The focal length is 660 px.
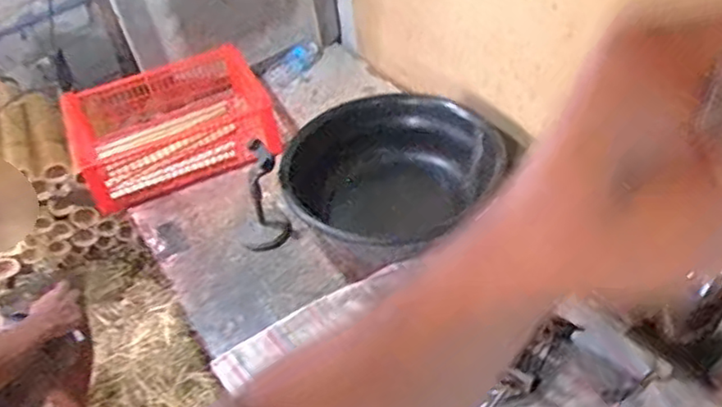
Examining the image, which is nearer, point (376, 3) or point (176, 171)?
point (176, 171)

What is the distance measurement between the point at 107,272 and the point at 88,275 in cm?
5.5

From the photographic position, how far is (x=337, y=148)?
1461mm

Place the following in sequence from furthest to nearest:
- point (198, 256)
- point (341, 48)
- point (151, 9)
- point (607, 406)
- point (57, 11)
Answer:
1. point (57, 11)
2. point (341, 48)
3. point (151, 9)
4. point (198, 256)
5. point (607, 406)

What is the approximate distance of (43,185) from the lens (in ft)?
5.79

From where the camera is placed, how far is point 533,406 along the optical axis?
101.9 centimetres

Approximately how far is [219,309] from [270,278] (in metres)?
0.12

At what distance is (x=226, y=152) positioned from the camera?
59.49 inches

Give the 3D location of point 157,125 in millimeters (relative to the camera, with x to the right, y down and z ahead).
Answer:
(-515, -197, 1665)

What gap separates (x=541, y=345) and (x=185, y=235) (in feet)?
2.58

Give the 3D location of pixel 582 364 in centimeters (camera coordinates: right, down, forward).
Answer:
(35.7, 26.1, 106.1)

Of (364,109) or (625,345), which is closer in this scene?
(625,345)

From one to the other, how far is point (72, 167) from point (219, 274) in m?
0.74

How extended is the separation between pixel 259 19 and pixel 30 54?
95.5 centimetres

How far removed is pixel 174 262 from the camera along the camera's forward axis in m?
1.35

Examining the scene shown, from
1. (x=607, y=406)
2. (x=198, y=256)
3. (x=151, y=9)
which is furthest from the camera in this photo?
(x=151, y=9)

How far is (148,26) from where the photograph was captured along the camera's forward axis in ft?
5.16

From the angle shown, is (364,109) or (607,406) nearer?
(607,406)

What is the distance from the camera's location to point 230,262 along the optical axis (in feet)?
4.43

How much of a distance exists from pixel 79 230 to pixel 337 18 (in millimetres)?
966

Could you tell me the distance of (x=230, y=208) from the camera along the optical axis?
1454 millimetres

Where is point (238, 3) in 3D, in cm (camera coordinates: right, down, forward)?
(-31.2, -50.7, 166.8)

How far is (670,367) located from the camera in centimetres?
105.5
